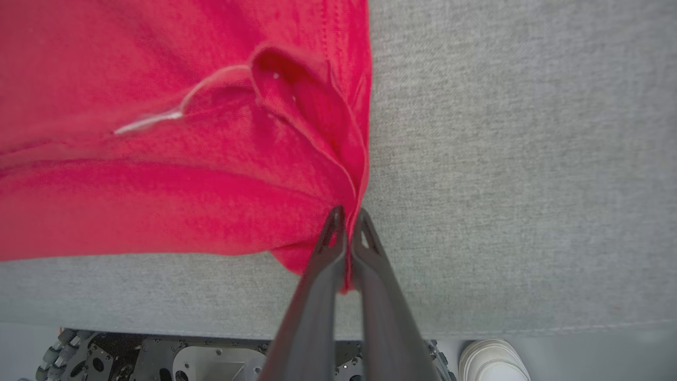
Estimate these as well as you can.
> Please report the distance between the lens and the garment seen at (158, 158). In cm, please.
10.5
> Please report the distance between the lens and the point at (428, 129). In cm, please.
9.6
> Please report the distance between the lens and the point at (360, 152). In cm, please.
9.1
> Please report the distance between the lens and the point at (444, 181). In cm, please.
9.8
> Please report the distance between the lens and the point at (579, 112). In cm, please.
8.8
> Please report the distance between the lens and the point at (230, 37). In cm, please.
9.4
